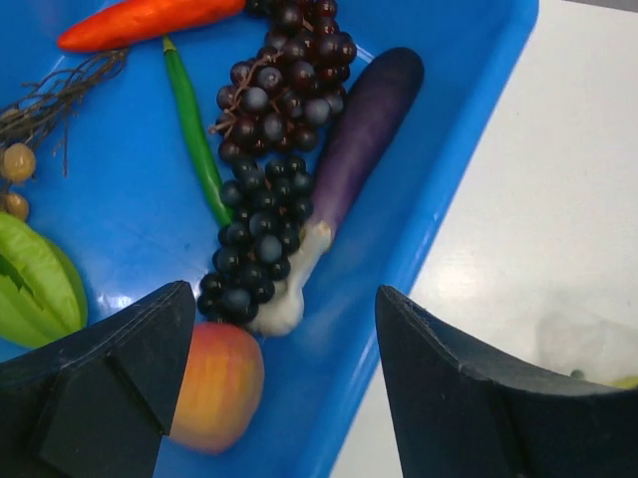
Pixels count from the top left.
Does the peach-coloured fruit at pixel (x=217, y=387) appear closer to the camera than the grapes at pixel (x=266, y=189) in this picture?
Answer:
Yes.
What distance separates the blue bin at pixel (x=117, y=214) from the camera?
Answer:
Roughly 30.9 centimeters.
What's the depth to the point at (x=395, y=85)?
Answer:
Roughly 33.9 centimeters.
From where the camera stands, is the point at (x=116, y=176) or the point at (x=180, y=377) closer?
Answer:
The point at (x=180, y=377), it seems.
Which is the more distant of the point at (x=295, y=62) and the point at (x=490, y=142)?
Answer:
The point at (x=490, y=142) is deeper.
